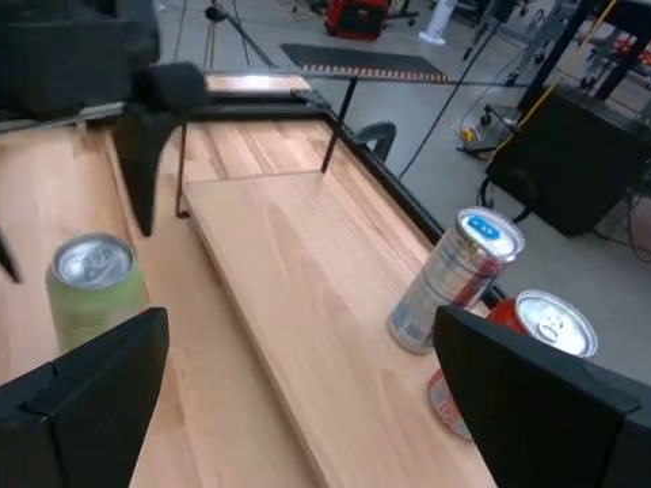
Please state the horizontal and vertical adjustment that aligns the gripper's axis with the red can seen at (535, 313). To center the red can seen at (535, 313) on the tool axis, the gripper moves 17.0 centimetres to the right and 8.9 centimetres down.
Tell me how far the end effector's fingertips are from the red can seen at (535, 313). About 25.2 centimetres from the red can seen at (535, 313).
